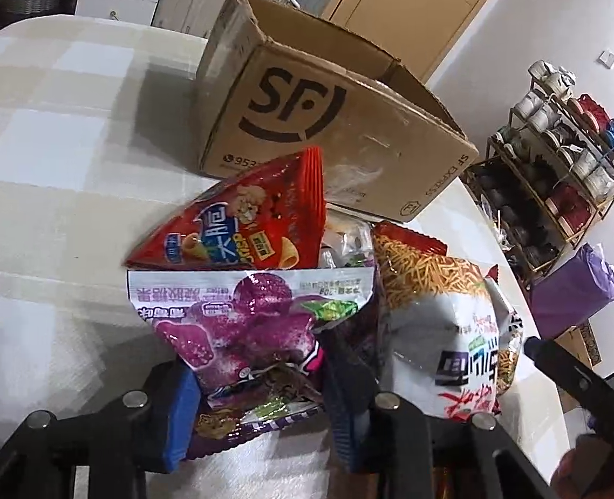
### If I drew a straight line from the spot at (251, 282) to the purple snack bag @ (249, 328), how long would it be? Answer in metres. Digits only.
0.015

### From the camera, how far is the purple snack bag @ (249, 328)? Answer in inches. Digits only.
3.9

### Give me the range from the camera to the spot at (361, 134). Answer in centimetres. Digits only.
22.9

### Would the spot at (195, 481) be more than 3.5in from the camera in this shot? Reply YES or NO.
YES

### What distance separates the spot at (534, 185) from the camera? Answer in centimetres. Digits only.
165.2

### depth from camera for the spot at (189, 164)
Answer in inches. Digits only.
10.3

